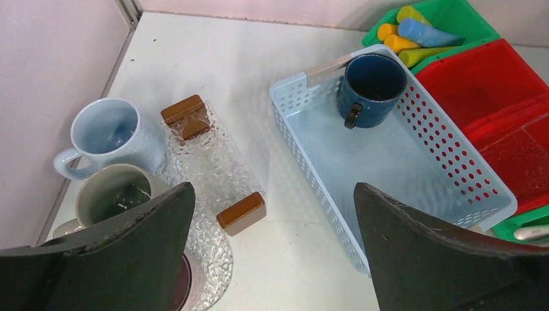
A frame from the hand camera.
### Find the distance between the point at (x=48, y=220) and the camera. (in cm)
about 43.9 cm

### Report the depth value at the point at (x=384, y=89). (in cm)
about 45.6 cm

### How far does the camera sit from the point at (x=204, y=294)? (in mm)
about 365 mm

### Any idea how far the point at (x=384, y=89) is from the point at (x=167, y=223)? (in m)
about 0.430 m

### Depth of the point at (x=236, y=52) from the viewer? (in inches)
about 21.1 in

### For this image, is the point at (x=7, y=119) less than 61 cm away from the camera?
yes

